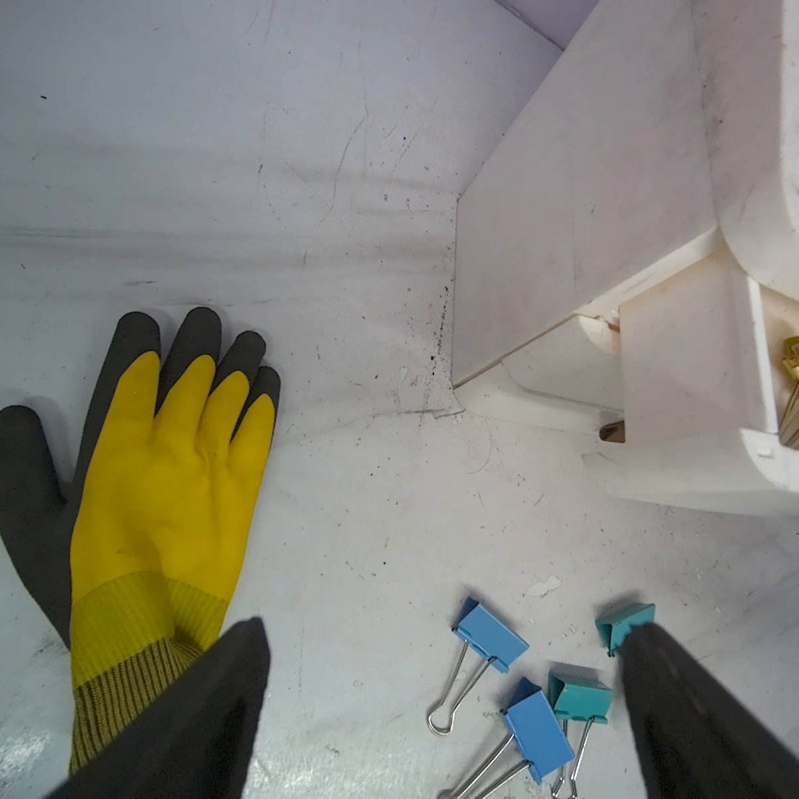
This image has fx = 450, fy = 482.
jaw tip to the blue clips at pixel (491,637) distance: 0.253 m
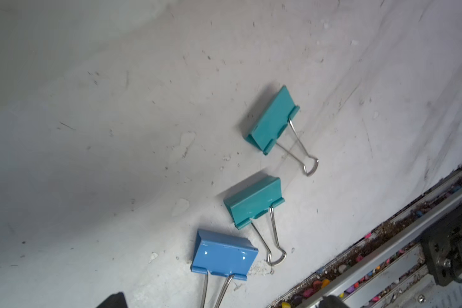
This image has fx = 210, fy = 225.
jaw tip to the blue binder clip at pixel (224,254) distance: 0.081 m
